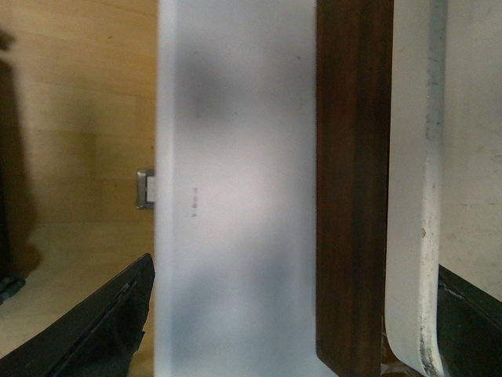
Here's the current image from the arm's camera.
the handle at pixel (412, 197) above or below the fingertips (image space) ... above
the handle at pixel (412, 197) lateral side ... right
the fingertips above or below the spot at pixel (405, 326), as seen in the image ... above
